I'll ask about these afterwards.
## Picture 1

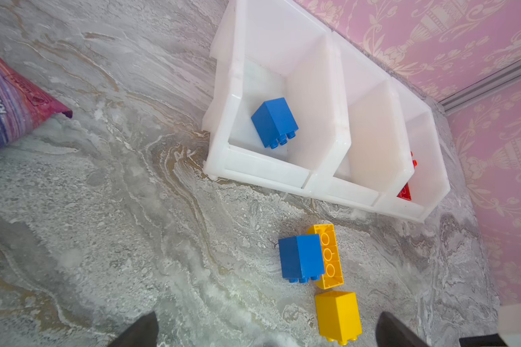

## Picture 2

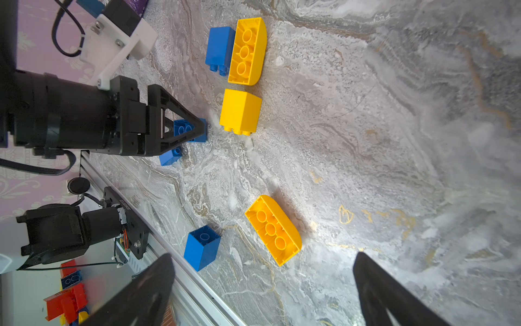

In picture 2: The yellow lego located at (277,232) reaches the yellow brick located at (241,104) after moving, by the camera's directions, 39 millimetres left, 128 millimetres up and 4 millimetres forward.
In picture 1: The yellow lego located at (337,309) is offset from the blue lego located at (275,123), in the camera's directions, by 63 millimetres right, 180 millimetres down and 13 millimetres back.
